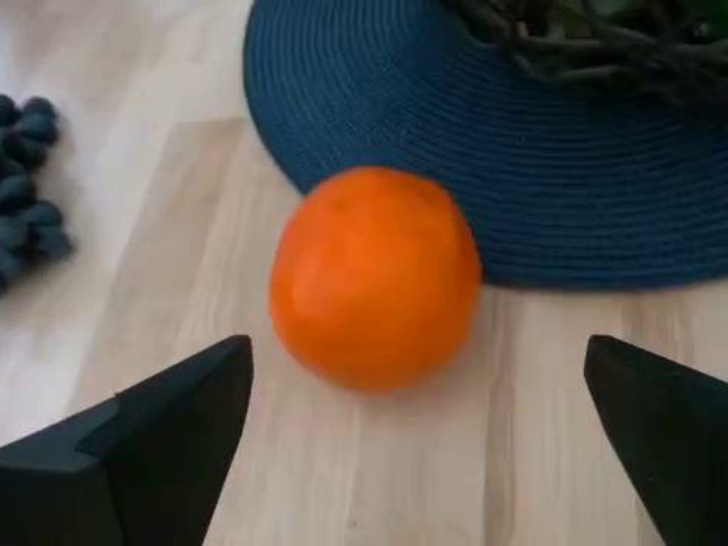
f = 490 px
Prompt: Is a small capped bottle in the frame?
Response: No

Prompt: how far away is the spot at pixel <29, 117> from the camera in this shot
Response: Around 12.2 in

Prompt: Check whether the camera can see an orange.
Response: Yes

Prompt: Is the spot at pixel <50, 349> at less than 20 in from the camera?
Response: Yes

